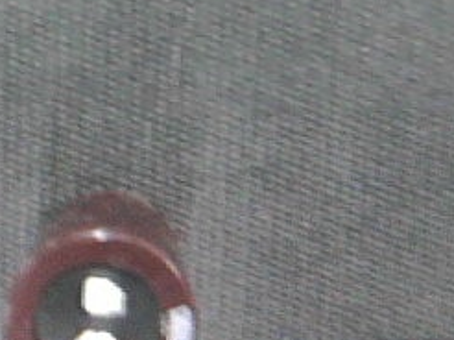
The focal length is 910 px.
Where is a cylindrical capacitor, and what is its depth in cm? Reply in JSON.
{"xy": [102, 311], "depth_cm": 13.8}
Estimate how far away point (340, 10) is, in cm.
17.2
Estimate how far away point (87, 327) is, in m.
0.139
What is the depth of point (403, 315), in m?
0.180
